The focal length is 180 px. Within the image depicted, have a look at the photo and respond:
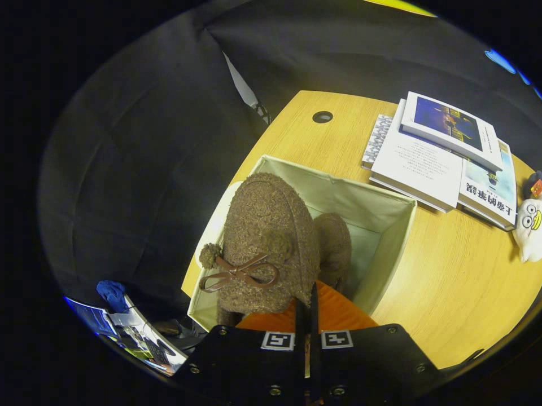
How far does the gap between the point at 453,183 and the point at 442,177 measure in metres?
0.024

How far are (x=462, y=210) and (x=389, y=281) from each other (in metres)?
0.299

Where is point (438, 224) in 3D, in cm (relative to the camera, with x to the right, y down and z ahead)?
(30.8, 4.3, 23.8)

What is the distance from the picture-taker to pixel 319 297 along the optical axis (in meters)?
0.104

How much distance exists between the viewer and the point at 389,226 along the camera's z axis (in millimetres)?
224

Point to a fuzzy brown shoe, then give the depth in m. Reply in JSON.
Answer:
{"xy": [266, 242], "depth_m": 0.115}

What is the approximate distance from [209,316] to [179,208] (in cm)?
61.9

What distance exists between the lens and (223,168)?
2.709 feet

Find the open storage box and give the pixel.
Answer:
(393,237)

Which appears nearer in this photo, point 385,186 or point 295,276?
point 295,276

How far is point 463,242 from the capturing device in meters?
0.199

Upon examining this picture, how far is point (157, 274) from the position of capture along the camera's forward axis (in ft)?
2.335

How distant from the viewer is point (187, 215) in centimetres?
77.0

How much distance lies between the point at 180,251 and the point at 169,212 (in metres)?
0.238

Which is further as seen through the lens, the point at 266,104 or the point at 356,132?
the point at 266,104

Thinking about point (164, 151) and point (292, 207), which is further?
point (164, 151)

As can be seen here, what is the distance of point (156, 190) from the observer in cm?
61.5

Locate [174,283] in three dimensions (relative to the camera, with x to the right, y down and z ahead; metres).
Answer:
(-0.541, 0.466, 0.801)

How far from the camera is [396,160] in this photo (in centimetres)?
25.2
